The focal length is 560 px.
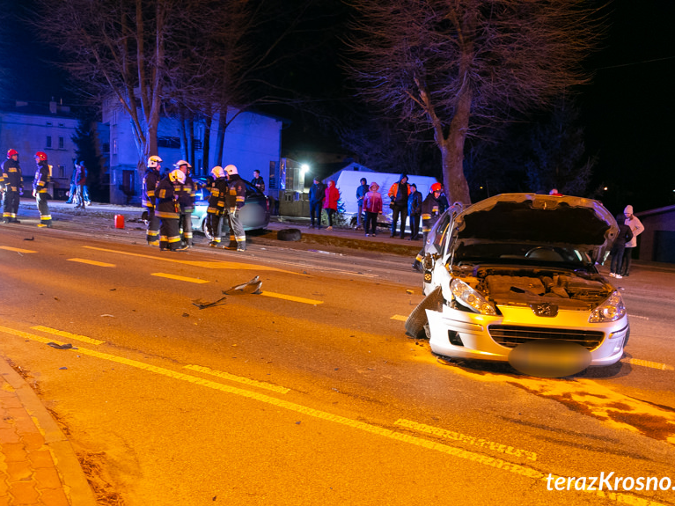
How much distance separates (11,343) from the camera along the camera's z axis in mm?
5803

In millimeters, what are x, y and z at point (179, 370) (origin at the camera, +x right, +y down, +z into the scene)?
(-1483, 1101, 5264)

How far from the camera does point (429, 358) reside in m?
5.94

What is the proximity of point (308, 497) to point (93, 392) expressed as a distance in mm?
2377

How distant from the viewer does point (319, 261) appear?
13.4m

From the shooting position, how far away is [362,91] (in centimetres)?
2209

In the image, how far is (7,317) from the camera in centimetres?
684

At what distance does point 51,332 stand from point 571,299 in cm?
552

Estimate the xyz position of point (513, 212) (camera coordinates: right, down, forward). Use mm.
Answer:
(1867, -430, 6012)

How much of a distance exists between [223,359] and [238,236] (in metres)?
8.63

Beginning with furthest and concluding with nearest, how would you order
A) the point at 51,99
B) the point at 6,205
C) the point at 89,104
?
the point at 51,99
the point at 89,104
the point at 6,205

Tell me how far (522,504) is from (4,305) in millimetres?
6928

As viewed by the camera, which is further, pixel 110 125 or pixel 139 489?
pixel 110 125

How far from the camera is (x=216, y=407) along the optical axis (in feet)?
14.5

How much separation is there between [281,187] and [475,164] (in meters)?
15.5

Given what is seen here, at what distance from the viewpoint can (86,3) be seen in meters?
21.9

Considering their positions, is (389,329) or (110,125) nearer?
(389,329)

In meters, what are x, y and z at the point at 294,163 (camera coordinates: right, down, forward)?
(-2.77, -5.75, 35.98)

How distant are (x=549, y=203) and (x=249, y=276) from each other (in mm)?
5905

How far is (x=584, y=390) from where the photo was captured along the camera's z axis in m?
5.14

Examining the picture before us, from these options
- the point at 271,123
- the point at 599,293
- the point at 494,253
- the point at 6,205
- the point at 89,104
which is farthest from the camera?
the point at 271,123

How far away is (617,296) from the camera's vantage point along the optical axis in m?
5.37
